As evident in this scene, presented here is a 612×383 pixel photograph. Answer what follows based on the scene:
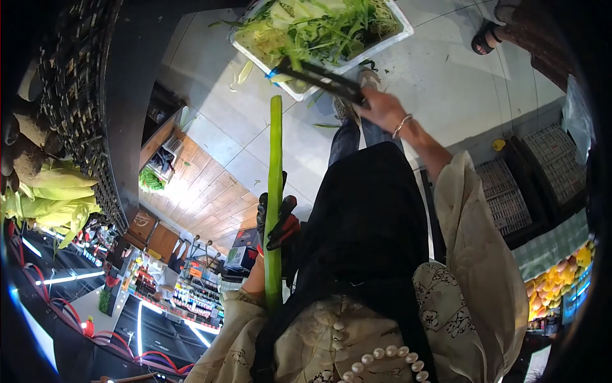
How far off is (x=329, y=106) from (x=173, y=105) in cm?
101.0

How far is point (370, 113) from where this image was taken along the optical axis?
35.7 centimetres

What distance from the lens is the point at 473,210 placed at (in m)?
0.201

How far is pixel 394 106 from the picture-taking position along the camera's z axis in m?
0.334

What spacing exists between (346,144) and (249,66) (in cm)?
64.5

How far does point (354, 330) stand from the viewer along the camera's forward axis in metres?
0.159

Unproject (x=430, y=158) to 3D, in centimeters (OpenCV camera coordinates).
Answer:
(23.6, -6.5, 30.1)

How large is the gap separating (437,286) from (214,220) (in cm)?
263.9

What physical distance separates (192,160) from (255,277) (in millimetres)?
1538

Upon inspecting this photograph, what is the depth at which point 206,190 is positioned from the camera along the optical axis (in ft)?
6.155

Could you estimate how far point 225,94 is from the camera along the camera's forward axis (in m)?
0.987

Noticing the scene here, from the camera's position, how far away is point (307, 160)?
1.265m

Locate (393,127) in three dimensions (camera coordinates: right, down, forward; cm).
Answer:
(18.0, -13.0, 34.0)

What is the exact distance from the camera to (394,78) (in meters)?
0.734

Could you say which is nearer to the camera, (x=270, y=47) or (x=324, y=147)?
(x=270, y=47)

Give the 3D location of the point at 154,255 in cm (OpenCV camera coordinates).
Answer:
(-274.4, 113.8, 277.2)

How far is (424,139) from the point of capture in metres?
0.307

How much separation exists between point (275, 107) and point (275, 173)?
4.54 inches

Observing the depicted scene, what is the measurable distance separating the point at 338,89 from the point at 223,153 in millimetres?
1272
